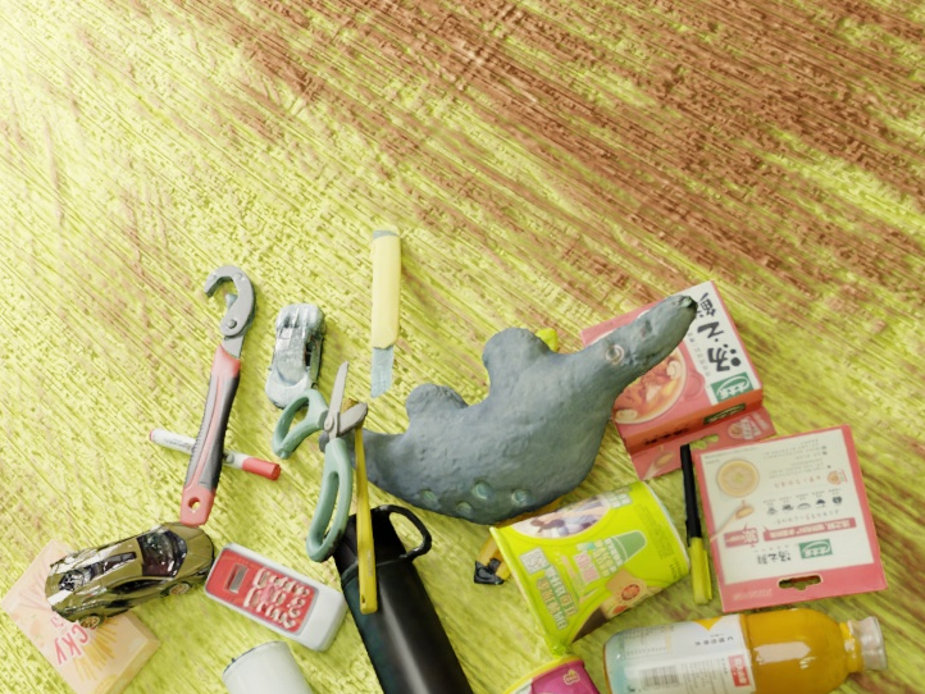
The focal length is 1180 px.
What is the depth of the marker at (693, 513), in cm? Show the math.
Edges: (686, 444), (704, 604)
Actual size across the line of sight ~ 12.3 cm
Size in pixels = sqrt((704 - 686)**2 + (604 - 444)**2) = 161 px
Depth = focal length * actual size / size in pixels = 1180 * 12.3 / 161 = 90.1 cm
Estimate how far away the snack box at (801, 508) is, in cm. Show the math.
Edges: (706, 537), (869, 506)
Actual size across the line of sight ~ 12.3 cm
Size in pixels = sqrt((869 - 706)**2 + (537 - 506)**2) = 166 px
Depth = focal length * actual size / size in pixels = 1180 * 12.3 / 166 = 87.4 cm
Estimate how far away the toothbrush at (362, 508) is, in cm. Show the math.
Edges: (356, 404), (369, 614)
Actual size across the line of sight ~ 17.3 cm
Size in pixels = sqrt((369 - 356)**2 + (614 - 404)**2) = 210 px
Depth = focal length * actual size / size in pixels = 1180 * 17.3 / 210 = 97.2 cm
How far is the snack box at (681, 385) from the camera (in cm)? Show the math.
Edges: (685, 288), (746, 443)
Actual size across the line of sight ~ 13.2 cm
Size in pixels = sqrt((746 - 685)**2 + (443 - 288)**2) = 167 px
Depth = focal length * actual size / size in pixels = 1180 * 13.2 / 167 = 93.3 cm
